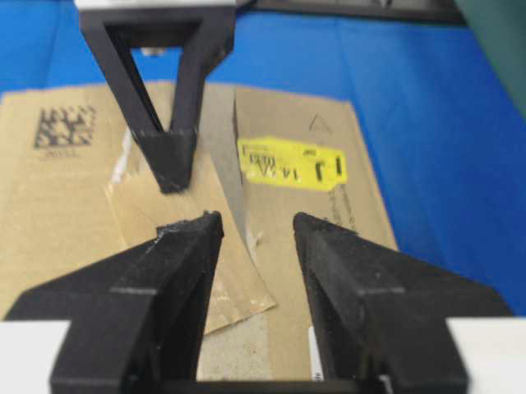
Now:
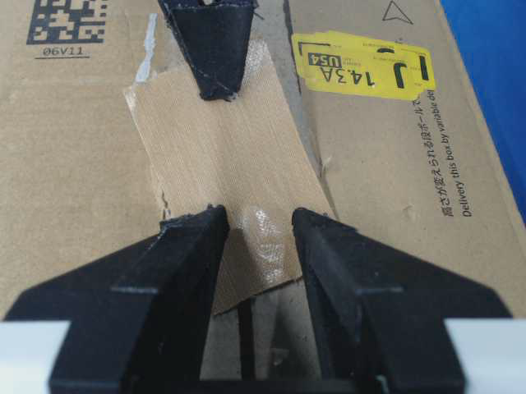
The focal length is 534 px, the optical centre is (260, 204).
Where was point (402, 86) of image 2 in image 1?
[321, 180]
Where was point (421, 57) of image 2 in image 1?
[337, 157]
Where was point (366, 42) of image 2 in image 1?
[295, 146]
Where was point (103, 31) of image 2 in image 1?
[91, 136]
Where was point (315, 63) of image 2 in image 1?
[254, 162]
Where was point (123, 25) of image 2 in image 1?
[107, 133]
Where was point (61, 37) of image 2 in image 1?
[59, 142]
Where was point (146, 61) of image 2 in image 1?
[124, 158]
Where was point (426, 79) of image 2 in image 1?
[340, 175]
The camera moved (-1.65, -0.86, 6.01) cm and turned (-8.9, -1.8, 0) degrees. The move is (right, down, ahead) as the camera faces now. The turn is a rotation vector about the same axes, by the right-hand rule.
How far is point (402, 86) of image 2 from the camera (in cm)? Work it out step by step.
Same point in image 1: (321, 180)
Lens distortion: small
Without the rotation = (321, 180) rotated by (8.9, 1.8, 0) degrees = (339, 95)
Parallax in x = 339 - 402 = -63 px
Pixels from centre = 339 - 260 = 79 px
Depth = (focal length * move right - pixels from centre * move ahead) / parallax = (534 * (-1.65) - 79 * 6.01) / (-63) = (-881.1 - 474.79) / (-63) = -1355.89 / (-63) = 21.5 cm
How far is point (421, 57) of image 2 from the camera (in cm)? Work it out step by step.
Same point in image 1: (337, 157)
Lens distortion: small
Without the rotation = (337, 157) rotated by (8.9, 1.8, 0) degrees = (357, 71)
Parallax in x = 357 - 421 = -64 px
Pixels from centre = 357 - 260 = 97 px
Depth = (focal length * move right - pixels from centre * move ahead) / parallax = (534 * (-1.65) - 97 * 6.01) / (-64) = (-881.1 - 582.97) / (-64) = -1464.07 / (-64) = 22.9 cm
